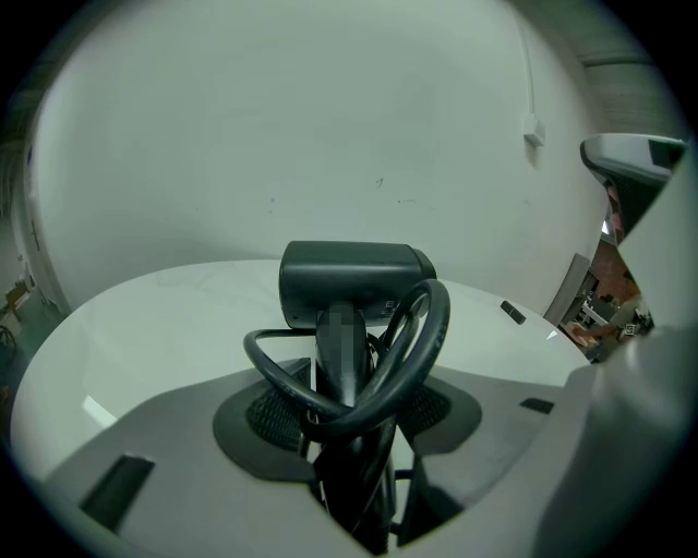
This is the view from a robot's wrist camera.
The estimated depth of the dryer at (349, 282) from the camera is 116 mm.
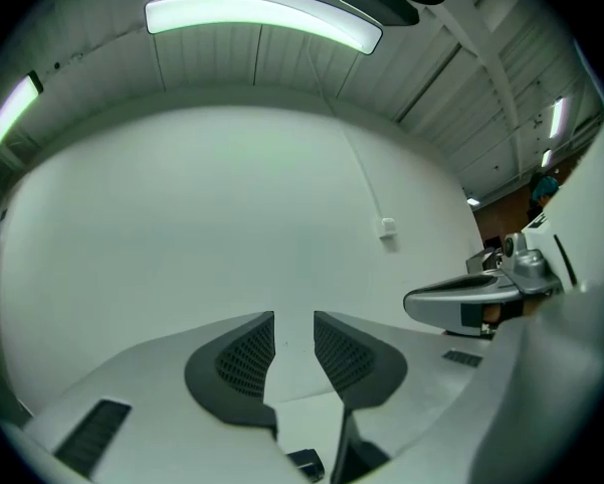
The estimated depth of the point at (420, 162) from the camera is 1169 mm.
